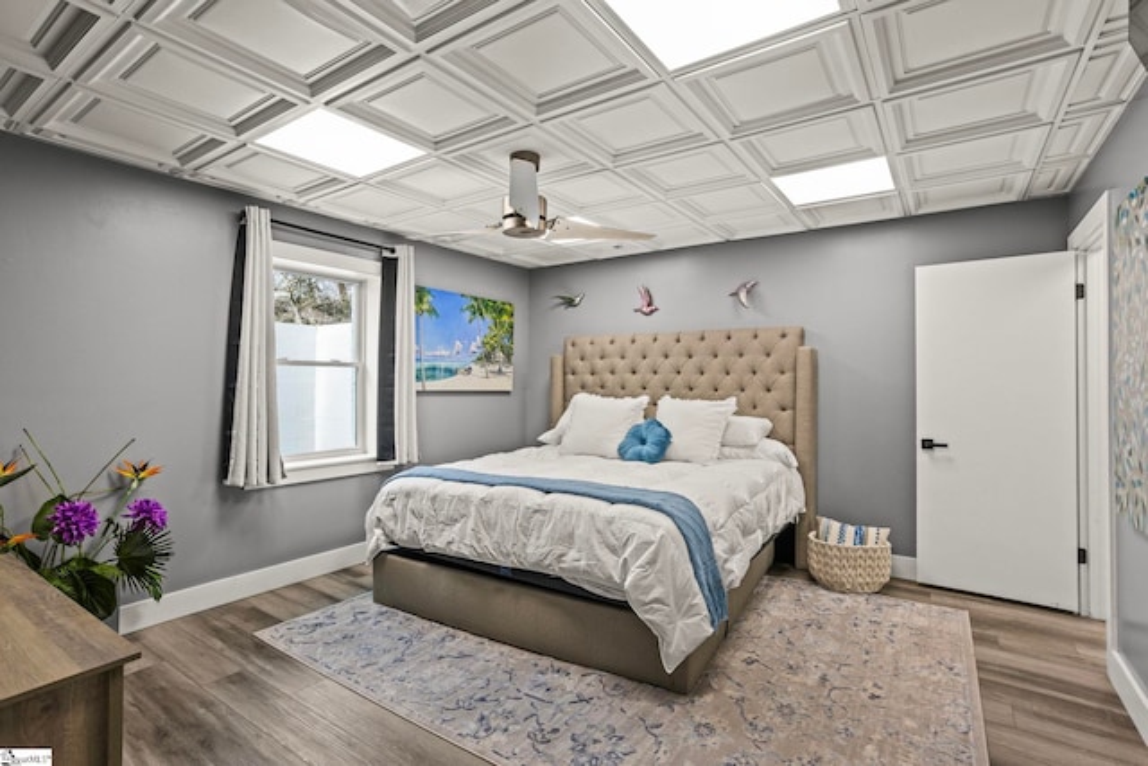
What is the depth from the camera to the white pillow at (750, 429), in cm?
414.8
